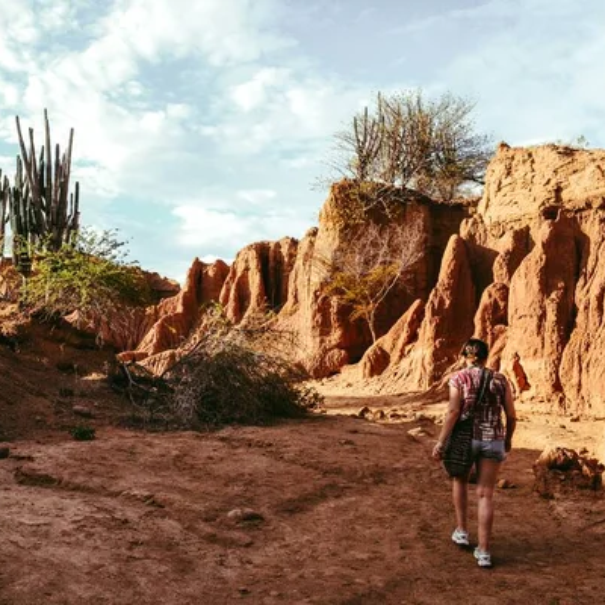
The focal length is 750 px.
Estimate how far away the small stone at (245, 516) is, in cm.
649.6
